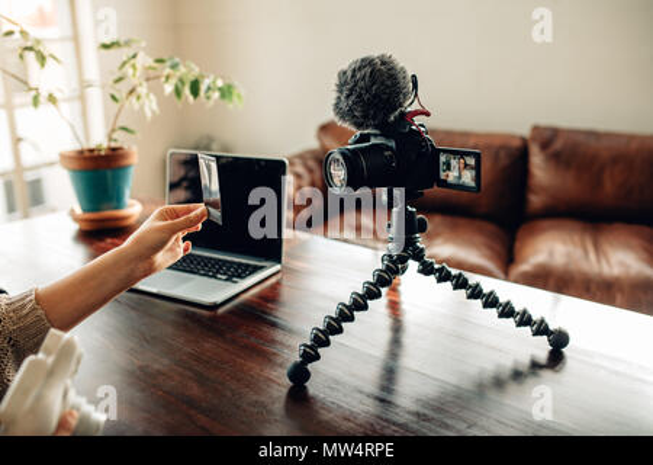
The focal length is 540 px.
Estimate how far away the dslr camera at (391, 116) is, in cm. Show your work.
Opposite edges: (324, 160), (481, 160)
Real size ≈ 23.1 cm
Size in the image = 481 − 324 = 157 px
Depth = focal length × real size ÷ size in the image = 540 × 23.1 ÷ 157 = 79.5 cm
